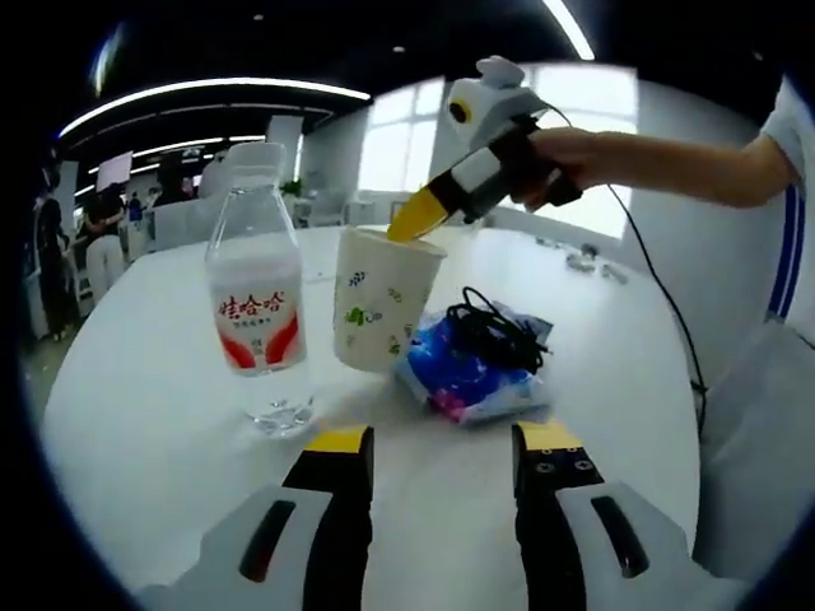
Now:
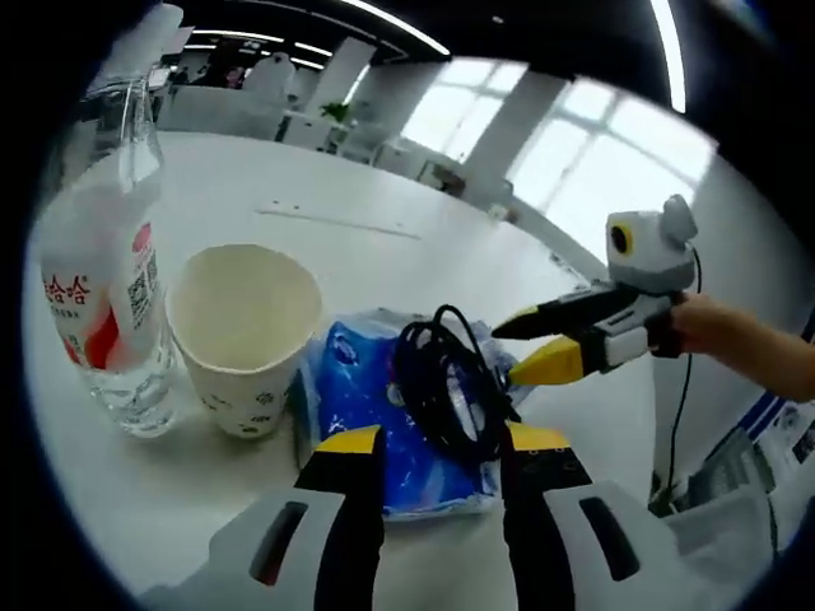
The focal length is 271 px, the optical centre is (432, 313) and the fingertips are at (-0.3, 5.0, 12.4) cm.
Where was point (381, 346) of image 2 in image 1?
[436, 327]
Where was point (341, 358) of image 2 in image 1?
[414, 343]
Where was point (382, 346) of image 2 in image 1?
[437, 327]
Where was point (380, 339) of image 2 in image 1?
[433, 325]
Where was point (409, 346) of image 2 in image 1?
[454, 318]
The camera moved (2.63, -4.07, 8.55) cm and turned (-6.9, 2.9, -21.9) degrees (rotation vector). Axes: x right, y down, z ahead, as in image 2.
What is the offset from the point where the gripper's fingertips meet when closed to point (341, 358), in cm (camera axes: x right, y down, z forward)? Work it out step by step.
Match in image 1: (414, 343)
Lens distortion: small
Without the rotation = (414, 343) rotated by (6.9, -2.9, 21.9) degrees = (397, 300)
Parallax in y = 300 - 358 = -58 px
Pixels from centre = 300 - 313 = -13 px
Depth = (focal length × move down - pixels from centre × move ahead) / parallax = (271 × (-4.07) - (-13) × 8.55) / (-58) = (-1102.97 - (-111.15)) / (-58) = -991.82 / (-58) = 17.1 cm
Right of the camera ≈ -6.0 cm
Down from the camera ≈ 3.0 cm
From the fingertips = (right, down, depth) - fingertips = (-6.0, 3.0, 17.1) - (-0.3, 5.0, 12.4) = (-5.7, -2.0, 4.7) cm
Between the fingers? no
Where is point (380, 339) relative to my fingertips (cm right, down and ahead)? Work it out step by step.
Match in image 1: (433, 325)
Lens distortion: small
Without the rotation = (433, 325) rotated by (6.9, -2.9, 21.9) degrees = (421, 290)
Parallax in y = 290 - 339 = -49 px
Pixels from centre = 290 - 313 = -23 px
Depth = (focal length × move down - pixels from centre × move ahead) / parallax = (271 × (-4.07) - (-23) × 8.55) / (-49) = (-1102.97 - (-196.65)) / (-49) = -906.32 / (-49) = 18.5 cm
Right of the camera = (x - centre x) × depth / focal length = (380 - 432) × 18.5 / 271 = -3.5 cm
Down from the camera = (y - centre y) × depth / focal length = (339 - 313) × 18.5 / 271 = 1.8 cm
From the fingertips = (right, down, depth) - fingertips = (-3.5, 1.8, 18.5) - (-0.3, 5.0, 12.4) = (-3.2, -3.2, 6.1) cm
Between the fingers? no
